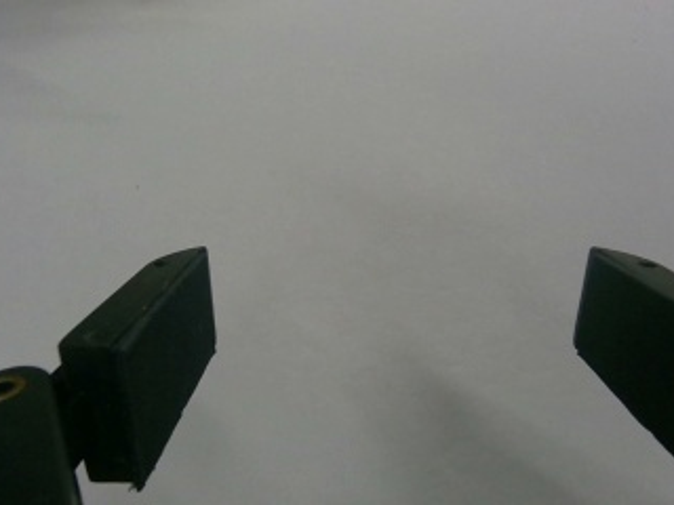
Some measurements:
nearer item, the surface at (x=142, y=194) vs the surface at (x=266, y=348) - the surface at (x=266, y=348)
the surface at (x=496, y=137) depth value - 20.0 centimetres
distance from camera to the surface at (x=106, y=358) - 6.4 centimetres
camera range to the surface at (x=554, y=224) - 17.0 centimetres
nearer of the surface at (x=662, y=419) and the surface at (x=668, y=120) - the surface at (x=662, y=419)
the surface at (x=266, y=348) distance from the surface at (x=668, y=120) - 20.0 centimetres
